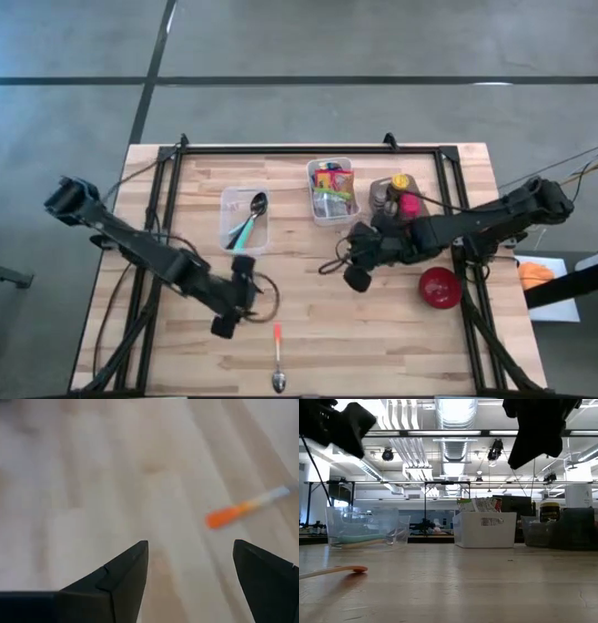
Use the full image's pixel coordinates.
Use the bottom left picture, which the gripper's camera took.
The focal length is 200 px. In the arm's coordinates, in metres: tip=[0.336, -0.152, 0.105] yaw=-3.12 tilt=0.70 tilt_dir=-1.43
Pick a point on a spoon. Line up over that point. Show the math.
Spoon: at (265, 498)
Going straight down, the gripper lands at: (193, 566)
Gap right in the picture ≈ 0.086 m
Gap up in the picture ≈ 0.077 m
Picture right, in the arm's axes = (cos(yaw), sin(yaw)) = (cos(-3.12), sin(-3.12)) = (-1.000, -0.022)
Picture up, in the arm's axes = (-sin(yaw), cos(yaw)) = (0.022, -1.000)
Move = gap right * picture right + gap up * picture up = 0.086 * (-1.000, -0.022) + 0.077 * (0.022, -1.000) = (-0.084, -0.079) m
Target = tip + move = (0.336, -0.152) + (-0.084, -0.079) = (0.252, -0.231) m
Length of the move = sqrt((-0.084)^2 + (-0.079)^2) = 0.115 m
Already lined up (within 0.02 m)? 0.115 >= 0.02, so no
